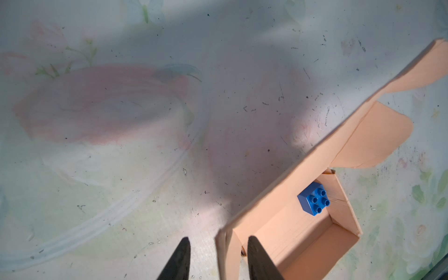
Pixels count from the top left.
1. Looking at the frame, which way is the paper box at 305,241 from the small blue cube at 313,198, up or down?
Down
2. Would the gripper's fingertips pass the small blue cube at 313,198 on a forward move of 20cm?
Yes
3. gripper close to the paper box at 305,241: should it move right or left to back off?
Left
